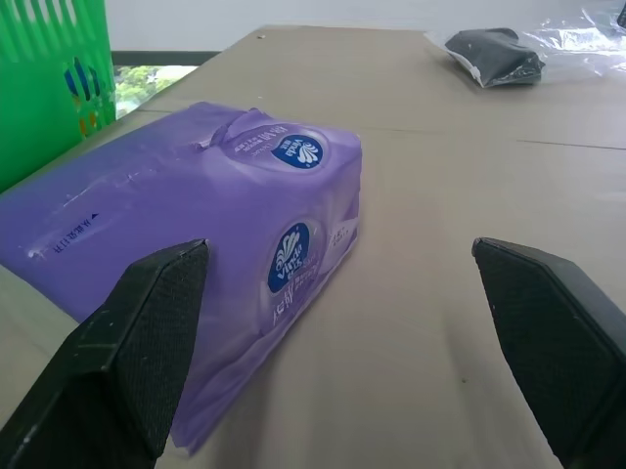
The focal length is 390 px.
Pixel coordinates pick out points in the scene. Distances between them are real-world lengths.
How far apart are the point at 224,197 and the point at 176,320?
0.182ft

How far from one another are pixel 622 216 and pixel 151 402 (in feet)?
0.838

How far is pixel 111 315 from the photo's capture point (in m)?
0.064

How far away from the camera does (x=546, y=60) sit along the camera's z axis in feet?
1.283

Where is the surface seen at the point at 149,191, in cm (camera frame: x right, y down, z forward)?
(-5.1, -1.4, 12.0)

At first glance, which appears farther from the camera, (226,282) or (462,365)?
(462,365)

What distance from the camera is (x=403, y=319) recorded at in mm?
158

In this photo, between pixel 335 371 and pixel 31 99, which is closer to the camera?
pixel 335 371

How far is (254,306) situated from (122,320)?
6.0 centimetres

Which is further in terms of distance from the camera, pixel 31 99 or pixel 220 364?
pixel 31 99

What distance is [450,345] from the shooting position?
0.147 meters

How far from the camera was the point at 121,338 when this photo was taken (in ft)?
0.195

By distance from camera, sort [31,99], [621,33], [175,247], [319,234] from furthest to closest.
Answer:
[621,33], [31,99], [319,234], [175,247]

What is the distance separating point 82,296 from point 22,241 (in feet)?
0.110

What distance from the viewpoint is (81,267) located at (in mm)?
100

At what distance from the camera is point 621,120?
0.319 m

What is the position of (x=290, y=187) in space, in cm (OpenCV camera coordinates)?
(-0.7, -1.6, 13.2)

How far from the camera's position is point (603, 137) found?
297mm

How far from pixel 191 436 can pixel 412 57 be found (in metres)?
0.483

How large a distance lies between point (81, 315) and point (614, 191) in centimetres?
28.6

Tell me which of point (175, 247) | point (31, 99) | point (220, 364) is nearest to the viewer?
point (175, 247)

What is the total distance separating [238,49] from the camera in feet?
1.706

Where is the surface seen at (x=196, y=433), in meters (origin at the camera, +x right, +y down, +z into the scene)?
(-0.035, 0.061, 0.117)
